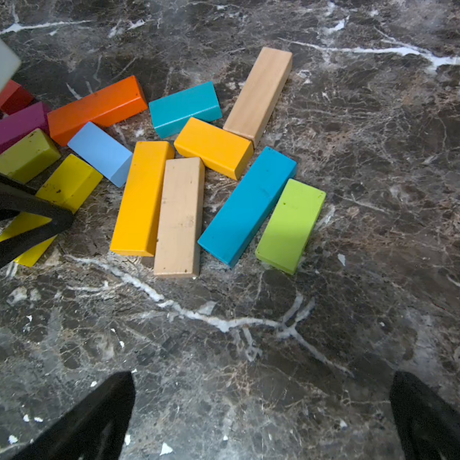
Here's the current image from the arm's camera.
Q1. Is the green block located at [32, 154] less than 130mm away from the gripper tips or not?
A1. No.

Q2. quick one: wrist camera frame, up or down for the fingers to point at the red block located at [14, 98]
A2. up

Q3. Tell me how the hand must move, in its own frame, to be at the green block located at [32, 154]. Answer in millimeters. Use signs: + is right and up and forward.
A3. -207, 46, 175

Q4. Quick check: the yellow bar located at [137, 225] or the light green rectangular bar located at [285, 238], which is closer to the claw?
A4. light green rectangular bar

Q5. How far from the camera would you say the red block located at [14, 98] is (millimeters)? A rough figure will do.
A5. 260

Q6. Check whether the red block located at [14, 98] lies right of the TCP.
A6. No.

